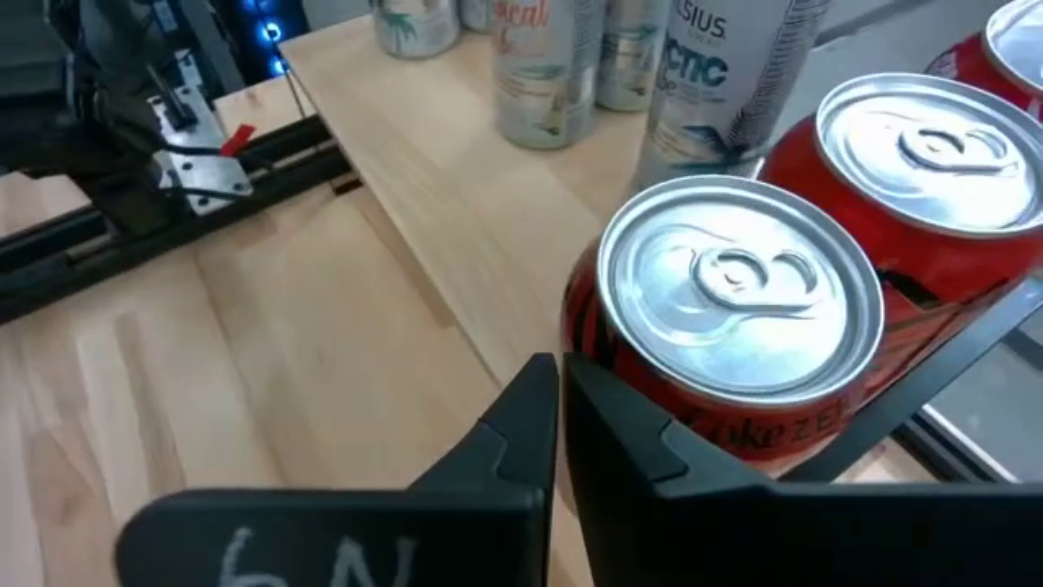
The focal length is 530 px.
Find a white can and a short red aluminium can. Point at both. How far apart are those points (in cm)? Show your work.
White can: at (545, 30), depth ≈ 23.9 cm
Short red aluminium can: at (915, 154), depth ≈ 11.9 cm
Offset across the image ≈ 11.6 cm
Depth offset = 23.9 − 11.9 = 12.0 cm
Total distance = √(offset across the image² + depth offset²) = √(11.6² + 12.0²) = 16.7 cm
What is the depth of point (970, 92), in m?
0.13
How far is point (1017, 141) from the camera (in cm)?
12.2
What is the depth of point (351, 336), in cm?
40.3
